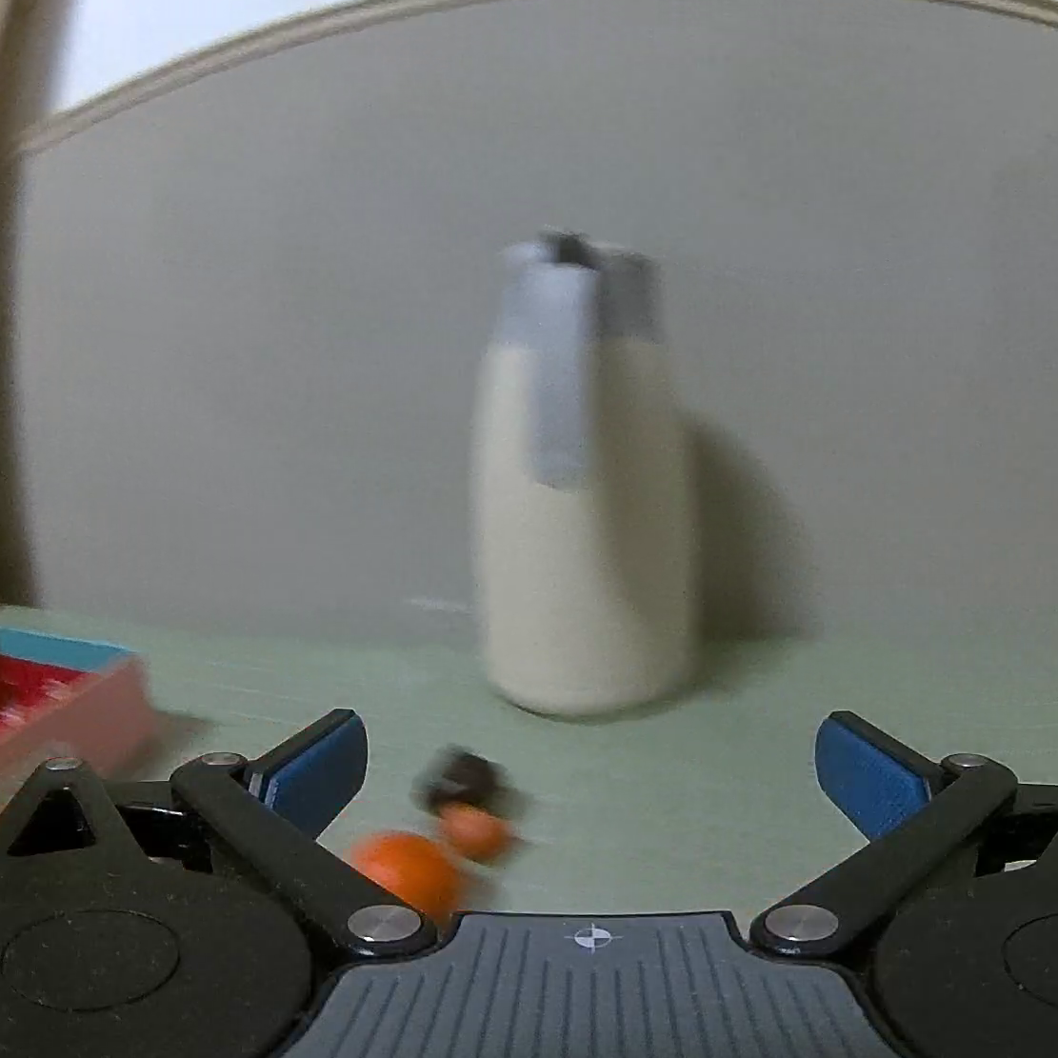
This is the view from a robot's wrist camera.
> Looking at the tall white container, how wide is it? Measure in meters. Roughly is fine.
0.12 meters.
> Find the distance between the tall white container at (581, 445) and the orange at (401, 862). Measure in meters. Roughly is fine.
0.19 meters.
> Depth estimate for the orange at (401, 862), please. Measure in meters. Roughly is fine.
0.22 meters.
